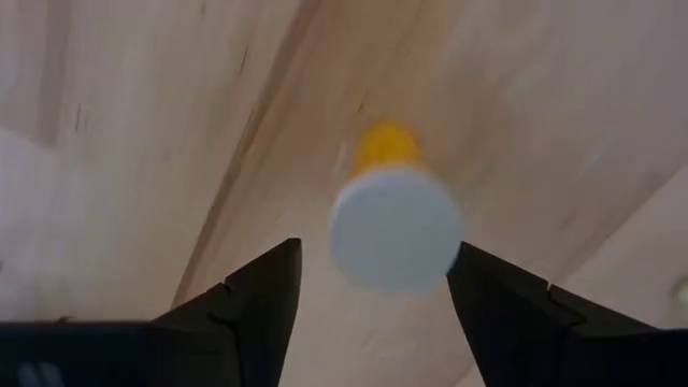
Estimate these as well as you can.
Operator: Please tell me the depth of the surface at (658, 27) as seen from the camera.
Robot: Approx. 11.3 centimetres.
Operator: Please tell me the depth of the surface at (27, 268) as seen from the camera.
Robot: Approx. 16.1 centimetres.
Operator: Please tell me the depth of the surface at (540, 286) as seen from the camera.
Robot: Approx. 7.3 centimetres.
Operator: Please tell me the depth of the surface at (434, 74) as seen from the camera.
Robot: Approx. 12.1 centimetres.
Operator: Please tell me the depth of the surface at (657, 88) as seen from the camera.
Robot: Approx. 12.0 centimetres.
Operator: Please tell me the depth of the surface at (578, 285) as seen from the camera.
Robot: Approx. 15.4 centimetres.
